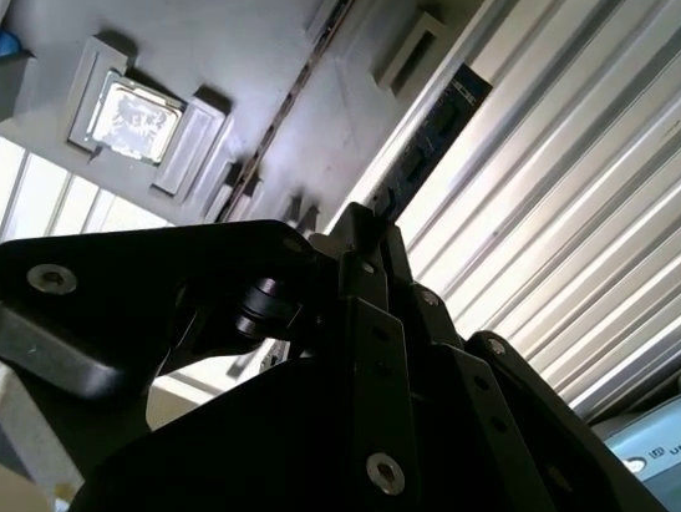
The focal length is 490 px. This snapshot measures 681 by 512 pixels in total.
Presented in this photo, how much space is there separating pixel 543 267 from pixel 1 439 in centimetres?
27.5

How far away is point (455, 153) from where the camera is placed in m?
0.254

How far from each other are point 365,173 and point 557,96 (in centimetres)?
10.1

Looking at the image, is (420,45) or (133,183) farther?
(133,183)

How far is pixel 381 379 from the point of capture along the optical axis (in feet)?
0.260

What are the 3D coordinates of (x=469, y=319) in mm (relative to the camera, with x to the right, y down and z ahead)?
(82, 40, 309)

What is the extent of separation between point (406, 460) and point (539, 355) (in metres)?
0.289

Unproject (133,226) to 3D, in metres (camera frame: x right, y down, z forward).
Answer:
(-0.114, -0.016, 0.271)

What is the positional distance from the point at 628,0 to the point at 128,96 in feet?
0.749

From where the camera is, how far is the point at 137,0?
21.1cm

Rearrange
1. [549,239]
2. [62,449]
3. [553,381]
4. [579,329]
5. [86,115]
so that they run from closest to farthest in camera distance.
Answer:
[62,449] < [86,115] < [549,239] < [579,329] < [553,381]

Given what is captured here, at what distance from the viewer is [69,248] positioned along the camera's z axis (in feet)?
0.261

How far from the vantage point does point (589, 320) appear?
1.016 ft

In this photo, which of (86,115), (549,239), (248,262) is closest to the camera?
(248,262)

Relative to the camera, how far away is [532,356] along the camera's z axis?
1.068 feet

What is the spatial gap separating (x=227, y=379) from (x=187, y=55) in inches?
8.24

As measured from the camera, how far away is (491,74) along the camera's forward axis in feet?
0.766

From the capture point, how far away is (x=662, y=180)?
261mm

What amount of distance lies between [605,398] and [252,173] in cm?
29.1

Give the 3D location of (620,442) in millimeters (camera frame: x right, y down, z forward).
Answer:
(183, 122, 317)

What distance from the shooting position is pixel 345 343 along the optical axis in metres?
0.085

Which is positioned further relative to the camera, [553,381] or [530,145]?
[553,381]

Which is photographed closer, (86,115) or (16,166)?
(86,115)
